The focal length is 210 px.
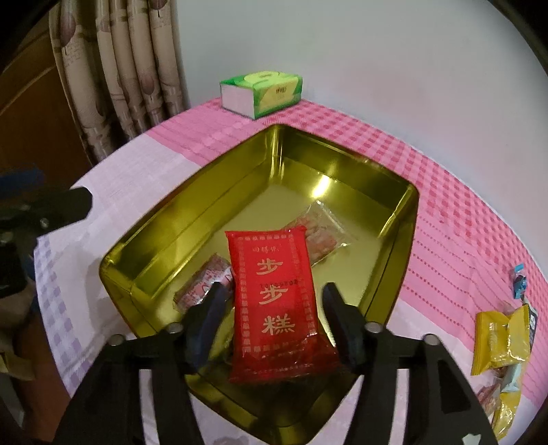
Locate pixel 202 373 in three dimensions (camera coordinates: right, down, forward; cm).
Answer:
(-5.1, 10.3, 12.1)

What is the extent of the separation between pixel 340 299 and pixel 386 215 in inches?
6.08

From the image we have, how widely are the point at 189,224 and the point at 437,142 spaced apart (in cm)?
41.9

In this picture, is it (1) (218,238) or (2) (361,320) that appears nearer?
(2) (361,320)

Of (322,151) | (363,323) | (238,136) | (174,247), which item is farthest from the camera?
(238,136)

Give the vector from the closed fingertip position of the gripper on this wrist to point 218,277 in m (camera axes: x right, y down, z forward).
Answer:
(-0.037, -0.006, 0.006)

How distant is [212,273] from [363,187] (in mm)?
179

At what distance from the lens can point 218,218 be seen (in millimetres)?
198

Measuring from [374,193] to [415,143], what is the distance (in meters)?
0.22

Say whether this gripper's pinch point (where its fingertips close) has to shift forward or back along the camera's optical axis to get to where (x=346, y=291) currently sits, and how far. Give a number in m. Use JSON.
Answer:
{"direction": "forward", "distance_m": 0.033}

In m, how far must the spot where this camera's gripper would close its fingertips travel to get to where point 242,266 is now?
0.03

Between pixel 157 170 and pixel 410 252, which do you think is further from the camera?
pixel 157 170

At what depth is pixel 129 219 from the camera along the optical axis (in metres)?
0.20

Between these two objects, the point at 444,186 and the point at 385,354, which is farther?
the point at 444,186

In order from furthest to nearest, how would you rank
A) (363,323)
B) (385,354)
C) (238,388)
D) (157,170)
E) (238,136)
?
(238,136) → (157,170) → (238,388) → (363,323) → (385,354)

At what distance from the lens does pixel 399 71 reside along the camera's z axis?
0.23m

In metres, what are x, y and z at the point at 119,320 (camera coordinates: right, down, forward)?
(-0.135, 0.078, 0.136)

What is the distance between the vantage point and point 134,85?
0.48 meters

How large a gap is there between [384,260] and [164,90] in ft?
2.79

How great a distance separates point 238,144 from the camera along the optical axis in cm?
19.2

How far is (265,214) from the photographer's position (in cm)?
20.4

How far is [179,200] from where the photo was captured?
0.538 ft

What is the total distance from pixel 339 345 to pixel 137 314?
0.14 metres

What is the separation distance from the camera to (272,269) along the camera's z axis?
0.13 m

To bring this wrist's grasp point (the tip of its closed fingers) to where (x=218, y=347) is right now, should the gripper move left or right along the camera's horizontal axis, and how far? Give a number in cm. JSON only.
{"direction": "left", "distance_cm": 4.1}

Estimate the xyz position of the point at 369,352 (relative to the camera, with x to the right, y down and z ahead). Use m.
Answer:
(0.037, 0.046, 0.065)

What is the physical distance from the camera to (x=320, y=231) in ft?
0.56
